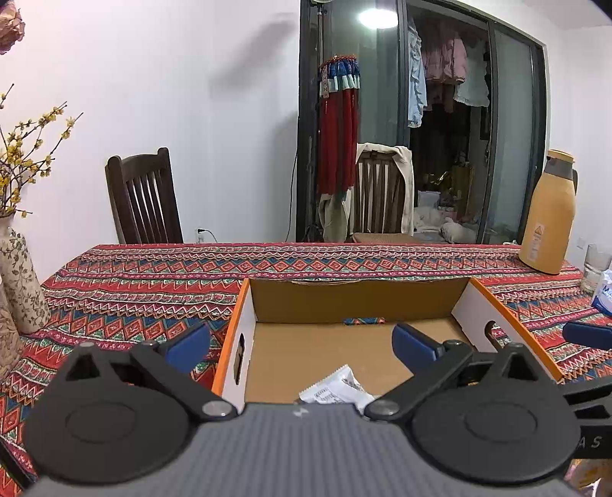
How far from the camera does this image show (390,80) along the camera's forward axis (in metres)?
1.767

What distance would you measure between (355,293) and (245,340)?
15.8 cm

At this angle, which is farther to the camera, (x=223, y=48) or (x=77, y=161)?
(x=223, y=48)

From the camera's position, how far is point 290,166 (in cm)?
187.5

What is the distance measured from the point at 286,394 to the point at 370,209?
59.12 inches

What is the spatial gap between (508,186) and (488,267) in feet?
7.283

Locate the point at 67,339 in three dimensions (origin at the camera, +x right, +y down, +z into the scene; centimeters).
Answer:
(-35.1, 12.6, 30.6)

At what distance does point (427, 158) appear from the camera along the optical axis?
3.400 meters

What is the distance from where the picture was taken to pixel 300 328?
0.386 metres

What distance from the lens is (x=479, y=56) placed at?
2015mm

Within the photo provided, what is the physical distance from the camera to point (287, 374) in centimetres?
30.8

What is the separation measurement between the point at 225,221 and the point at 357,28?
1759 millimetres

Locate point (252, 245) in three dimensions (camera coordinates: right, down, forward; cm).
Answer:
(-11.6, -2.3, 66.7)

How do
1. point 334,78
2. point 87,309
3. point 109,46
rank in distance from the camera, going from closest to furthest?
point 87,309 → point 109,46 → point 334,78

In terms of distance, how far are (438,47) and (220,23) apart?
85.69 inches

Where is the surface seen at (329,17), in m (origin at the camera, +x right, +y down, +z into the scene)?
(0.200, -1.730, 1.539)

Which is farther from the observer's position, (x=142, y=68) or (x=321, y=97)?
(x=321, y=97)

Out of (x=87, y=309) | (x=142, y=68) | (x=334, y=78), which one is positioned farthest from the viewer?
(x=334, y=78)

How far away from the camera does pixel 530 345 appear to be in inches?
9.23

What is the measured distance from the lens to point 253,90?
5.362 ft

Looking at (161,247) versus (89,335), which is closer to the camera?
(89,335)

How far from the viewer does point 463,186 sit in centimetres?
341.0

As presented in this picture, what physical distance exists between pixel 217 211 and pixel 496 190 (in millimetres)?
2373
